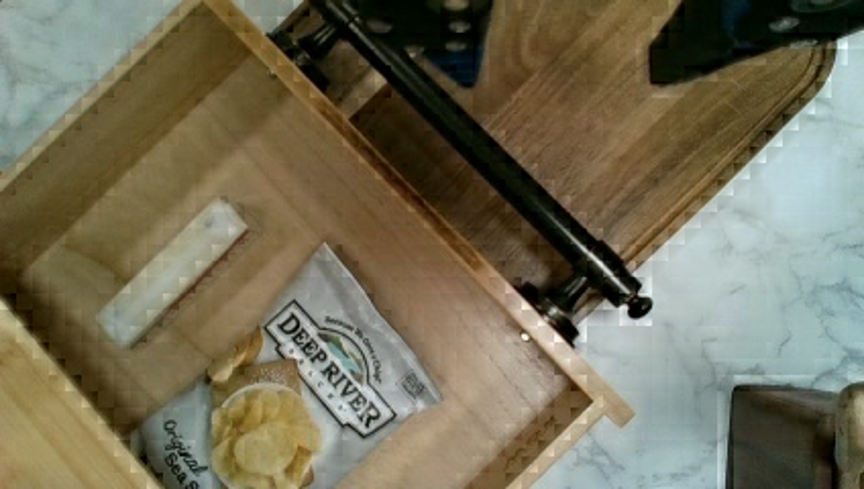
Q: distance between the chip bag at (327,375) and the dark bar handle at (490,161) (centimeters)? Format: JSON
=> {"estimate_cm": 17.0}
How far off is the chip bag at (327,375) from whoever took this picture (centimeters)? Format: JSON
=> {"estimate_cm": 40.0}
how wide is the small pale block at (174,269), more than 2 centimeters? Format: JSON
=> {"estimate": true}
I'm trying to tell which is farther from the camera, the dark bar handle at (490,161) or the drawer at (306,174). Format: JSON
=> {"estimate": "drawer"}
